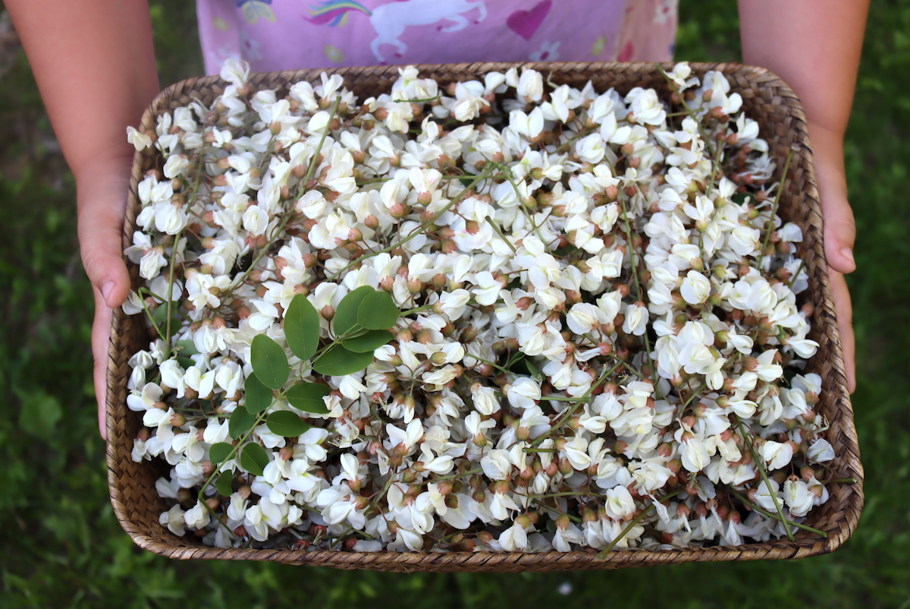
1. Checking: how far is the basket rim at (509, 560) from my camera right now? Report lengths in millimeters.
About 362mm from the camera.
2. What distance separates pixel (544, 296) from the camera? Report lengths in millimeters.
Approximately 355mm.
3. How far off is pixel (390, 38) from whoever took this picture? Report lengths in millimeters.
Estimated at 463mm.
4. Depth reading at pixel (413, 40)? Report lengths in millimeters.
Close to 464mm.
5. What's the camera's distance to pixel (424, 27)? Report lengths in millimeters.
Roughly 456mm from the viewpoint.
